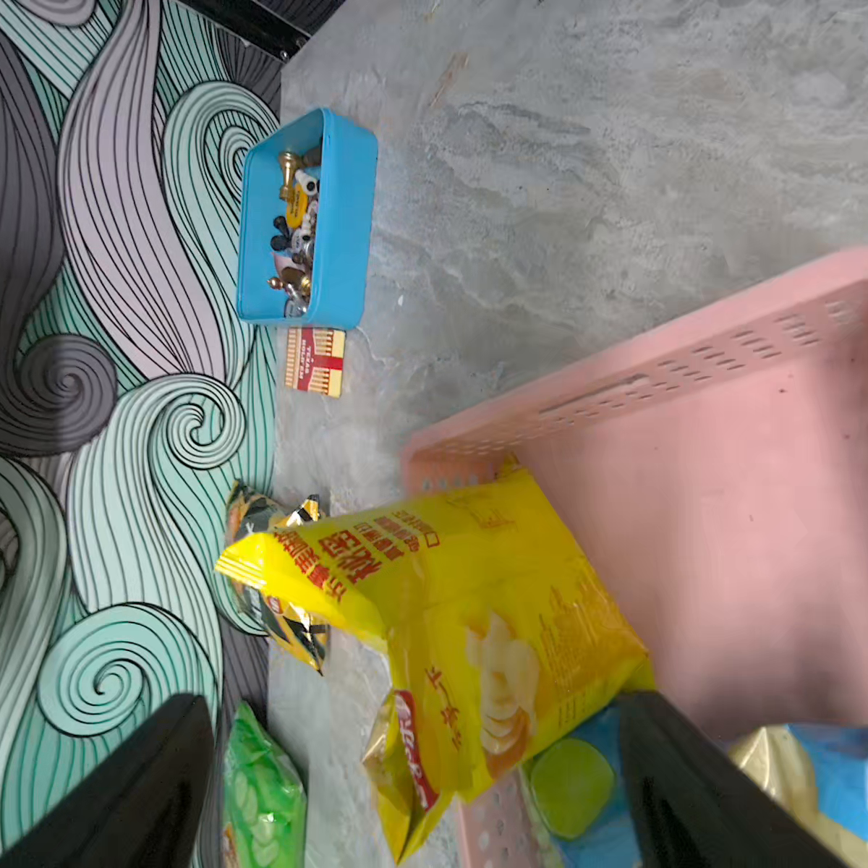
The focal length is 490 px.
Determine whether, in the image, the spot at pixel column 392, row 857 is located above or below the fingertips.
Below
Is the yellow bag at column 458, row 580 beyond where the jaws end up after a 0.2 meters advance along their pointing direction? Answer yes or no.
No
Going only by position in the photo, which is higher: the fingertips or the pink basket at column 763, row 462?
The pink basket at column 763, row 462
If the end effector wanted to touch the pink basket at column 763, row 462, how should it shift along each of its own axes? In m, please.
0.178 meters to the right; 0.033 meters down; 0.155 meters forward
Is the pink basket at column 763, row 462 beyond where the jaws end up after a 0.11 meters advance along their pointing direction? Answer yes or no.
Yes
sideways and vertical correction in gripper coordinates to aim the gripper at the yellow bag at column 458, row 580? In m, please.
0.020 meters to the right; 0.067 meters down
